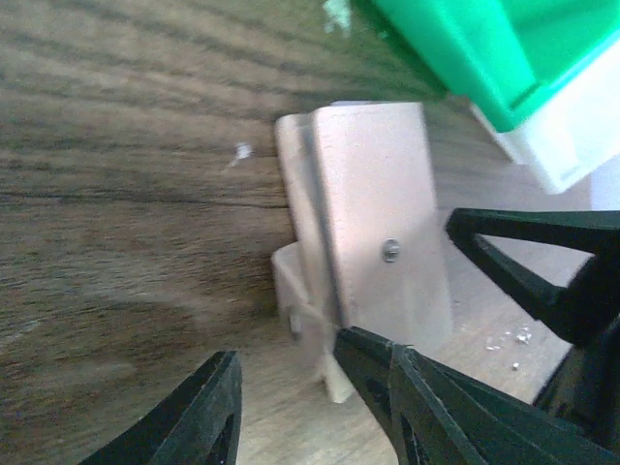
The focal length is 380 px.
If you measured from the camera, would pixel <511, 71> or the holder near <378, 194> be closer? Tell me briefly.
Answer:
the holder near <378, 194>
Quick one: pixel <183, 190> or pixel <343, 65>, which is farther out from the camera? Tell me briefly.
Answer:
Pixel <343, 65>, by depth.
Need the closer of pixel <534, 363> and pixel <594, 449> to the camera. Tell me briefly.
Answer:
pixel <594, 449>
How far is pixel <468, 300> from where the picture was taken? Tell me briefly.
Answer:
Somewhere near 237mm.
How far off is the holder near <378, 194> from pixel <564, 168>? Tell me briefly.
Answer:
~203mm
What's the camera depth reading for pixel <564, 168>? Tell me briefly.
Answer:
264mm, roughly.
